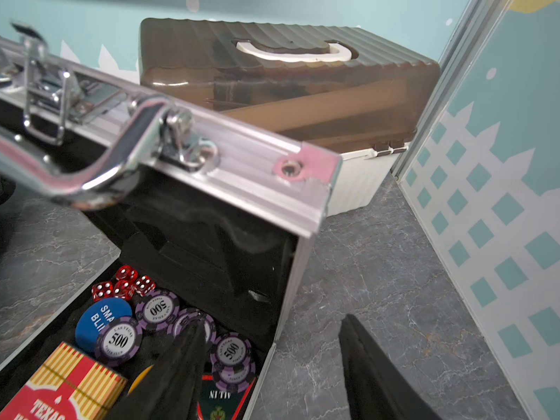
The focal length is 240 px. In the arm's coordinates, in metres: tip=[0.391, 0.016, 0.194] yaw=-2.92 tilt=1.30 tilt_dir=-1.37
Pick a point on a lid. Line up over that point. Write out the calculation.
Lid: pixel (335, 88)
Going straight down, the gripper lands at: (252, 418)
Error right in the picture ≈ 0.060 m
Error up in the picture ≈ 0.210 m
Picture right, in the arm's axes = (cos(yaw), sin(yaw)) = (cos(-2.92), sin(-2.92)) = (-0.976, -0.220)
Picture up, in the arm's axes = (-sin(yaw), cos(yaw)) = (0.220, -0.976)
Move = error right × picture right + error up × picture up = 0.060 × (-0.976, -0.220) + 0.210 × (0.220, -0.976) = (-0.012, -0.218) m
Goal = tip + move = (0.391, 0.016) + (-0.012, -0.218) = (0.379, -0.202) m
Distance to move = √((-0.012)² + (-0.218)²) = 0.218 m
Lined up before the move (within 0.02 m)? 0.218 ≥ 0.02, so no
